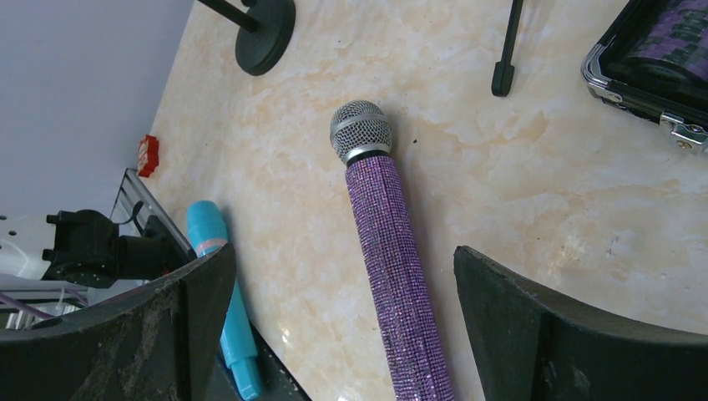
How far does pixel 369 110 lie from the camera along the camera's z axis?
280mm

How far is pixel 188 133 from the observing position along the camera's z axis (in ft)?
1.91

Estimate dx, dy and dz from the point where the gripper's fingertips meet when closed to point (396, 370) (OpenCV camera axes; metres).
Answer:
(0.031, 0.088, 0.085)

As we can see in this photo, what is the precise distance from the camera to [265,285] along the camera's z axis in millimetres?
389

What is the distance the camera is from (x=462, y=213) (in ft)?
0.84

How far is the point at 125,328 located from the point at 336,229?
10.24 inches

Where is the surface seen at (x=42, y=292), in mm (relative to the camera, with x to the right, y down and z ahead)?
(-603, 174, 690)

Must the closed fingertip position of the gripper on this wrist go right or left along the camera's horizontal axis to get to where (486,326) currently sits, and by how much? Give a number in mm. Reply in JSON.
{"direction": "right", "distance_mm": 46}

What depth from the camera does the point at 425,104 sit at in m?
0.29

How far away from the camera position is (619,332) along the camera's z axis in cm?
6.4

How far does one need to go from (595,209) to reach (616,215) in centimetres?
1.0

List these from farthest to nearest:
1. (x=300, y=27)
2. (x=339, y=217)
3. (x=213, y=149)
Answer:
(x=213, y=149) → (x=300, y=27) → (x=339, y=217)

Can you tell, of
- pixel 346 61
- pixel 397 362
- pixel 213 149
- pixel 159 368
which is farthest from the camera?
pixel 213 149

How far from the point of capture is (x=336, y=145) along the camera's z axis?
0.29 metres

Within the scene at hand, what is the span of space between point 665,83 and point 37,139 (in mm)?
848

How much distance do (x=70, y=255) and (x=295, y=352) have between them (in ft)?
0.99

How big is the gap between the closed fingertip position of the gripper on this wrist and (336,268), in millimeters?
182

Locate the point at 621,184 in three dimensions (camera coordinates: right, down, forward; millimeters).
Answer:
(148, -10, 198)

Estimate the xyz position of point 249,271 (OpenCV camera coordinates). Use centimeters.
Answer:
(-12.0, 7.8, 41.3)

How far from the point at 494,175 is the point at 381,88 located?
0.14 metres

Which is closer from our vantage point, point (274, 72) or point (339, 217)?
point (339, 217)

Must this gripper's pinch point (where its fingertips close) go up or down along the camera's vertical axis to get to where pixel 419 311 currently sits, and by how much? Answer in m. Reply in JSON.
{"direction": "down", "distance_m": 0.051}

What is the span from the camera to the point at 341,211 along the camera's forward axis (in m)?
0.33

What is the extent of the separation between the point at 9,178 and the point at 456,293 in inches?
30.80

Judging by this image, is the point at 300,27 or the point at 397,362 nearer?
the point at 397,362

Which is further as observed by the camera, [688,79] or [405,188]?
[405,188]

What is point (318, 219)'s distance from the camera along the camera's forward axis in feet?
1.15
